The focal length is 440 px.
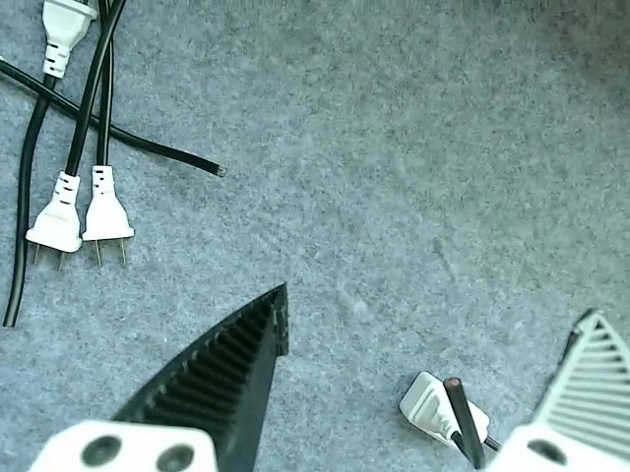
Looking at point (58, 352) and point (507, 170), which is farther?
point (507, 170)

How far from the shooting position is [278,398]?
0.27m

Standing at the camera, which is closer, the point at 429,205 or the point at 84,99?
the point at 84,99

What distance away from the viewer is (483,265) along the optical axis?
0.29 meters

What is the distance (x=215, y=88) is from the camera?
24.4 centimetres

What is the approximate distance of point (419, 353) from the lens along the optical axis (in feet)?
0.93

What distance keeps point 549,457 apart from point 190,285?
21.2 cm

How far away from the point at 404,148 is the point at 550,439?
21.4 centimetres

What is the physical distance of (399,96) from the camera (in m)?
0.26

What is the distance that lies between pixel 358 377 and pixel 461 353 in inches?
2.74

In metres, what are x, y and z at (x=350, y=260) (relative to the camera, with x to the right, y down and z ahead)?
(0.022, 0.014, 0.269)

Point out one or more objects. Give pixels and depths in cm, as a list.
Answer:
- small white connector (432,405): 26.9 cm

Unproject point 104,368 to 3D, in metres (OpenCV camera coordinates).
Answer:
(-0.117, 0.073, 0.249)

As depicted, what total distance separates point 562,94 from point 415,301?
6.32 inches

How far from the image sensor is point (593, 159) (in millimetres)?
293

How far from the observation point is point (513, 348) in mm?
297

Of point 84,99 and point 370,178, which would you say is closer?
point 84,99

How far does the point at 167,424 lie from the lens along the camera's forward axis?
0.08 m
